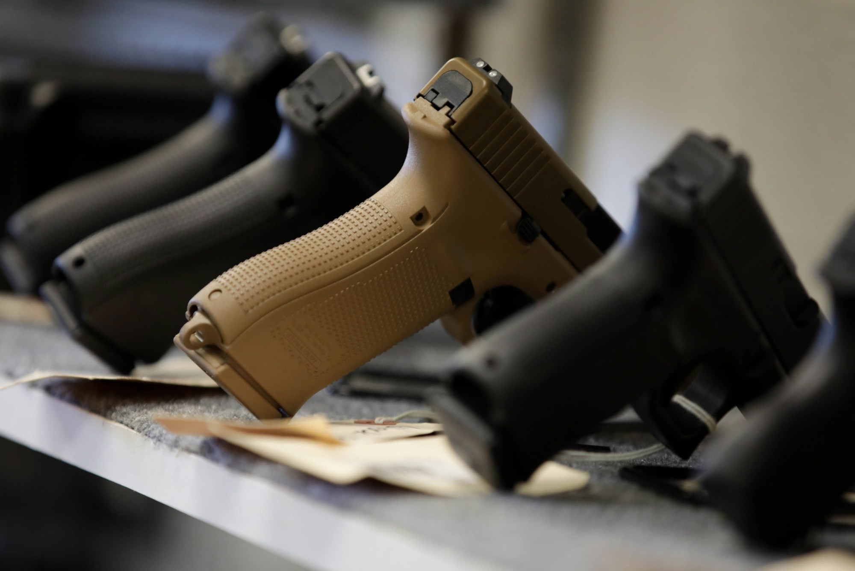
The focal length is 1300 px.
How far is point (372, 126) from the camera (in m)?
0.49
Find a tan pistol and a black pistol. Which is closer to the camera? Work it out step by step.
Tan pistol: at (404, 249), depth ≈ 43.6 cm
Black pistol: at (642, 329), depth ≈ 36.7 cm
Depths: 36.7 < 43.6
Closer to the camera: black pistol
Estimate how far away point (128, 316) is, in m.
0.51
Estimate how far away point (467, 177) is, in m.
0.43
